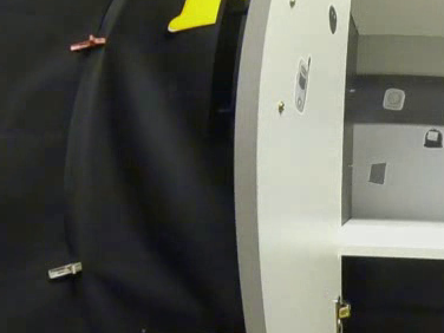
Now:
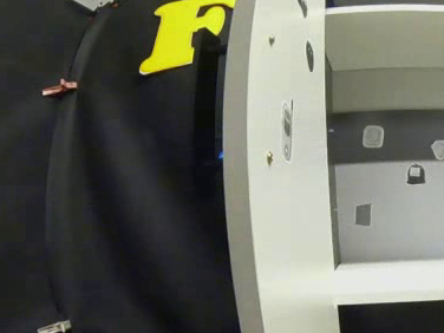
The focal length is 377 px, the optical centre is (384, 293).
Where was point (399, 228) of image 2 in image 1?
[412, 189]
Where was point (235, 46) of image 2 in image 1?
[256, 6]
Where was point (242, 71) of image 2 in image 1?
[260, 28]
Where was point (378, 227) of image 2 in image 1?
[391, 186]
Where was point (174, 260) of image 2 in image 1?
[188, 209]
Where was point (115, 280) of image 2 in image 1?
[128, 227]
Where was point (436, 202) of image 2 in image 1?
out of view
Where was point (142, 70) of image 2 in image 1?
[170, 27]
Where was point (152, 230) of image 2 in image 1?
[169, 179]
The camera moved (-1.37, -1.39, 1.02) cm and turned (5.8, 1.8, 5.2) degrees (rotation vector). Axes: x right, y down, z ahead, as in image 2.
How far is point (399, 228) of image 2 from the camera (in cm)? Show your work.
Same point in image 1: (412, 189)
Lens distortion: too large to triangulate
Depth ~ 70.7 cm
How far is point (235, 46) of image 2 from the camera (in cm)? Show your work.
Same point in image 1: (256, 6)
Lens distortion: too large to triangulate
Depth ~ 15.8 cm
